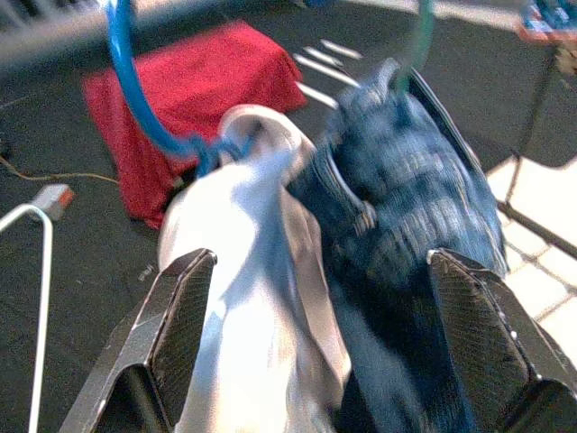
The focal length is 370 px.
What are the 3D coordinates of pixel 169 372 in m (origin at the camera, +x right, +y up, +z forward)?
(-0.025, -0.032, 0.075)

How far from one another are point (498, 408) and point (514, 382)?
1.1 cm

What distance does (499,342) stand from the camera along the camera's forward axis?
76 mm

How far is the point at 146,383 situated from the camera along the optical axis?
0.068 meters

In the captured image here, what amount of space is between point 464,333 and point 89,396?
82 mm

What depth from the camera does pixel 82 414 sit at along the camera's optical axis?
0.063 meters

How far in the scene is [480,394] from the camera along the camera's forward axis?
0.081 m

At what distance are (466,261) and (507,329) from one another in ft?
0.088

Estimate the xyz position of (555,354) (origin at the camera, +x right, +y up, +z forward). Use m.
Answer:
(0.050, -0.026, 0.069)

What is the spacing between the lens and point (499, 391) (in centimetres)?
7.5

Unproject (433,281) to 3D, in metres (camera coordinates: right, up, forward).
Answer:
(0.043, -0.020, 0.111)

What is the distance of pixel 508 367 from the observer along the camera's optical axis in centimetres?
7.2

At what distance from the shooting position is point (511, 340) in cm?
7.3

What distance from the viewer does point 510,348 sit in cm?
7.2

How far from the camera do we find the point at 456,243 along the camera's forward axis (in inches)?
5.35
